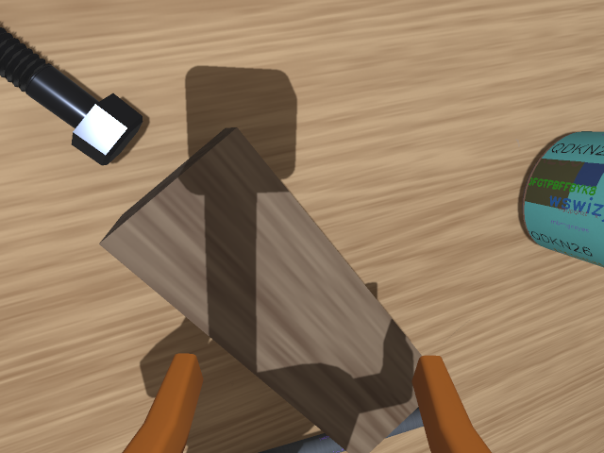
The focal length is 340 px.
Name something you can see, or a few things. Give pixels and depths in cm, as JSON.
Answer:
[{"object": "bolt", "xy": [70, 102], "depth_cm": 10.4}, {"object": "block", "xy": [271, 291], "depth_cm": 11.7}]

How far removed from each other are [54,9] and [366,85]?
0.112 m

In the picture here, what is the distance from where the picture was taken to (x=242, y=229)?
108 mm

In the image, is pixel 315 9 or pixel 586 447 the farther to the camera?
pixel 586 447

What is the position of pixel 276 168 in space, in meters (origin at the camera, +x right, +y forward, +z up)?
(-0.010, 0.143, 0.024)

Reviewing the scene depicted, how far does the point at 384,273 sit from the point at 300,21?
0.118 metres

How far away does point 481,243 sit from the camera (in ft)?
0.617

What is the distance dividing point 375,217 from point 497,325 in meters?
0.115

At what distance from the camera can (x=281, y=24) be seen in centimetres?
13.0

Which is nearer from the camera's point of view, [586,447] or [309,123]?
[309,123]

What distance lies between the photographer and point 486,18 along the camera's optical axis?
15.4 cm

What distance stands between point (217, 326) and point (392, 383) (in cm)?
8.0

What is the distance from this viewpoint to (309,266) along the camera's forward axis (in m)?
0.119

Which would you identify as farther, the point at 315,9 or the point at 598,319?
the point at 598,319

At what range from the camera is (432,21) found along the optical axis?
5.79 inches

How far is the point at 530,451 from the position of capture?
10.08 inches

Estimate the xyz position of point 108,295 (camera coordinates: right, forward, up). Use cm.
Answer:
(-7.7, 13.6, -2.7)

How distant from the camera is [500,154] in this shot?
17.6cm
